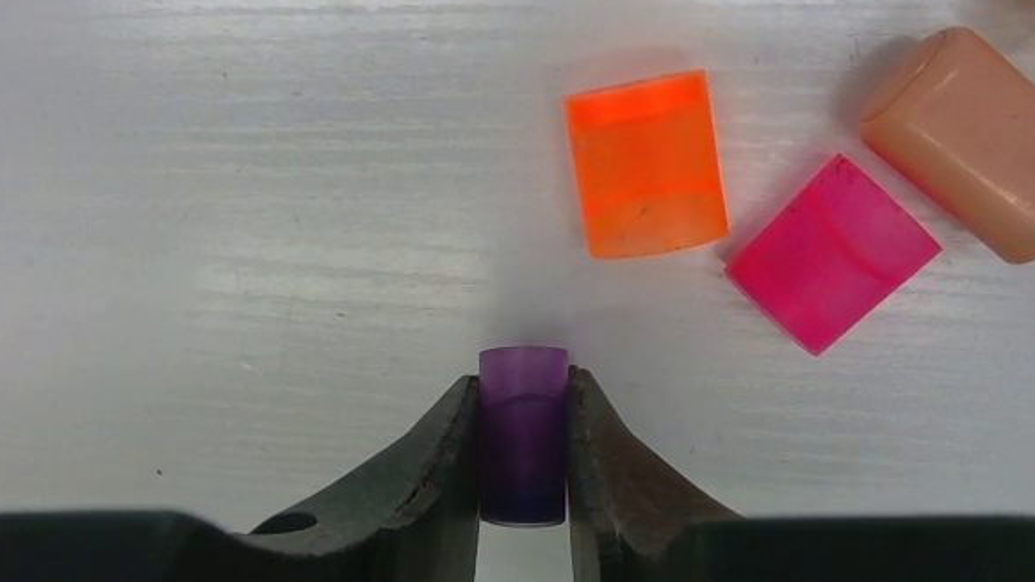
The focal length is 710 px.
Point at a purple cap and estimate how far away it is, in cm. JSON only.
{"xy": [521, 378], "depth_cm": 13.0}
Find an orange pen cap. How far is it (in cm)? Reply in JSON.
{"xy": [643, 143], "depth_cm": 12.4}
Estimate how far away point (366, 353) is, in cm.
15.5
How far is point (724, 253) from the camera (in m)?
0.141
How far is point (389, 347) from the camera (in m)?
0.154
